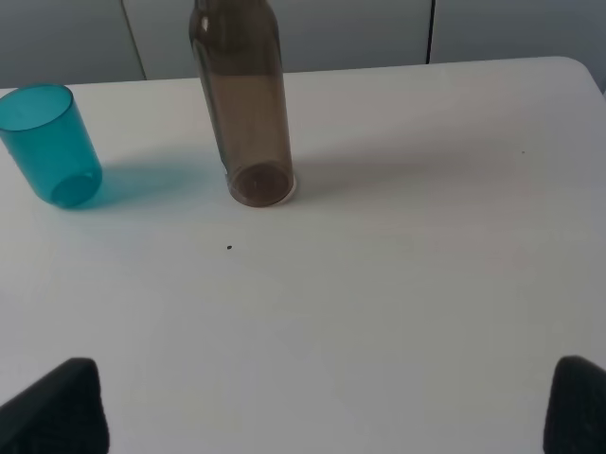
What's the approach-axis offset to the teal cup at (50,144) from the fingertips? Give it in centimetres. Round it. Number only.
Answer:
39
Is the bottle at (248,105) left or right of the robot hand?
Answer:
left
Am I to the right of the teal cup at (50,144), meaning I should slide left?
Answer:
Yes
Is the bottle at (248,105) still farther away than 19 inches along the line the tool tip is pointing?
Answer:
No
